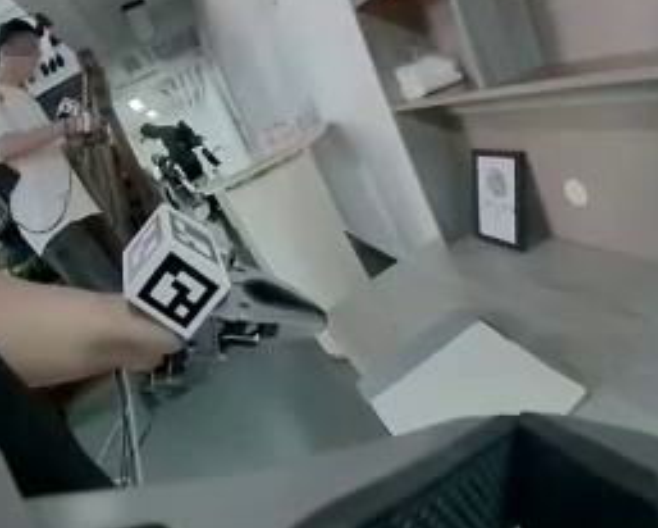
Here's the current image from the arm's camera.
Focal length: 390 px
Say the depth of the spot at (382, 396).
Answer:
0.590 meters
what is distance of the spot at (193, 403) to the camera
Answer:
1.915 meters
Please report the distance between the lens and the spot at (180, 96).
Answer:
5.301 meters
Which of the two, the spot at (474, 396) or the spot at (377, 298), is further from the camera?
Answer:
the spot at (377, 298)
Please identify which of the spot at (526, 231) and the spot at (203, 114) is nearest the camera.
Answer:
the spot at (526, 231)
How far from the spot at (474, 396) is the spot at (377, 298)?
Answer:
0.389 meters
